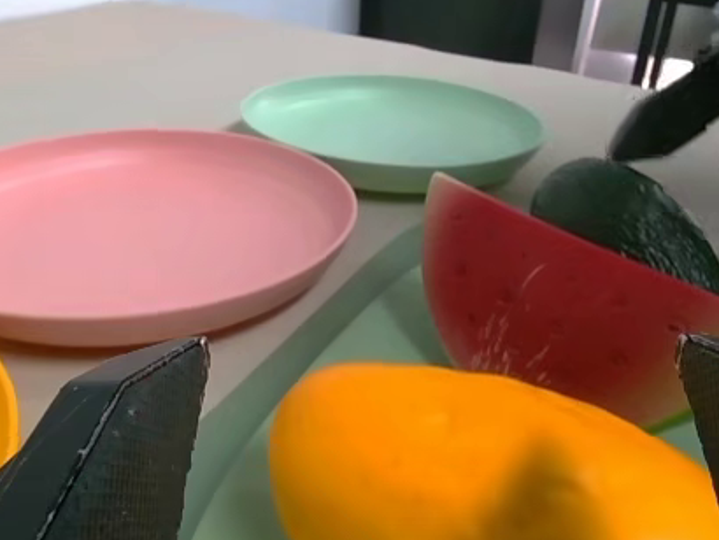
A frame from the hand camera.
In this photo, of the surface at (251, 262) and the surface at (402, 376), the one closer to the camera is the surface at (402, 376).
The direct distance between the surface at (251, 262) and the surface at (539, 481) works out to 20 centimeters.
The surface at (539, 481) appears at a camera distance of 12 centimeters.
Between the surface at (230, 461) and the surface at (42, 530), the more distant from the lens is the surface at (230, 461).
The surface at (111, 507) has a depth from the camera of 7 centimeters.
